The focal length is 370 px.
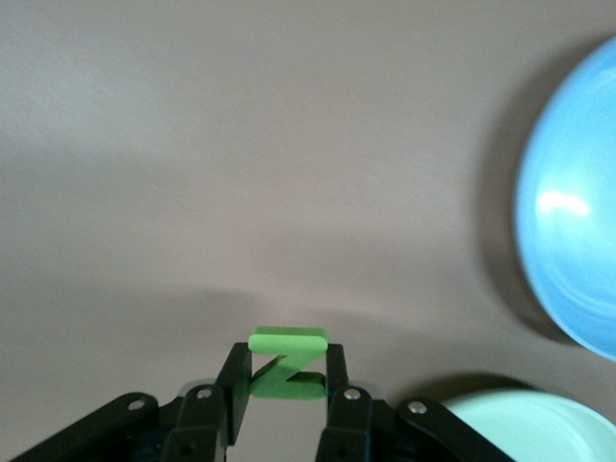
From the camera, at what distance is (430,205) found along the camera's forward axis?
8.34 inches

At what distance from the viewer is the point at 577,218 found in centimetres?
22.3

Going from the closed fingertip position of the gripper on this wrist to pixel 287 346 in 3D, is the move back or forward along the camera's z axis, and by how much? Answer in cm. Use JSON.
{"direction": "back", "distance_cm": 2.2}

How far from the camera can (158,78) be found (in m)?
0.19

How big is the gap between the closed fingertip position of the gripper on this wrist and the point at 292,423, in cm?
7.5

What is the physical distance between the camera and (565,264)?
0.23 meters

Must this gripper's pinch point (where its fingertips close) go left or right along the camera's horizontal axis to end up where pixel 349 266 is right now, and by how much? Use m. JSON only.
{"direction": "right", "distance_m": 0.032}

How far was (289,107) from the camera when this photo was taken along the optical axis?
19.7cm

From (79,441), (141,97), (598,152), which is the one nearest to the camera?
(79,441)

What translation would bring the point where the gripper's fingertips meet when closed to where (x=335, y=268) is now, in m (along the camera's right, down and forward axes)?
(0.024, -0.044, 0.047)

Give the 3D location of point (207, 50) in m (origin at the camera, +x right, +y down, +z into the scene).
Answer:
(-0.053, -0.094, 0.189)

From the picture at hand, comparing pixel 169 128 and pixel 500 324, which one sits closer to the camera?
pixel 169 128

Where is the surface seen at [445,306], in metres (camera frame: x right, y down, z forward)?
(0.080, 0.042, 0.221)

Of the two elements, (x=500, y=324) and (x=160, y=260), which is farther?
(x=500, y=324)

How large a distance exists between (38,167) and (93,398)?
128mm

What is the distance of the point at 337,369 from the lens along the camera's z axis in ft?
0.45

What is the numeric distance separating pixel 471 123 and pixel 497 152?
23 mm

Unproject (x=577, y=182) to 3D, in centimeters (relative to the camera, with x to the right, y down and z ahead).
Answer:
(15.8, -3.1, 22.0)

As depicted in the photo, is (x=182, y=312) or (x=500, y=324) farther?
(x=500, y=324)

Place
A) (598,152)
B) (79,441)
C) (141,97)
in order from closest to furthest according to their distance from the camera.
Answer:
1. (79,441)
2. (141,97)
3. (598,152)

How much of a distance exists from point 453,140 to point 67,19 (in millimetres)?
208

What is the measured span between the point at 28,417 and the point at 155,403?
152 millimetres

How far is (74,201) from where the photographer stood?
19.2 centimetres

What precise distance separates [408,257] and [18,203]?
0.21m

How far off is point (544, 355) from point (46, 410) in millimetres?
294

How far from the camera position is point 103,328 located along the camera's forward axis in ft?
0.66

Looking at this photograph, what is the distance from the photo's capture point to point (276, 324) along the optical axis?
21.2 cm
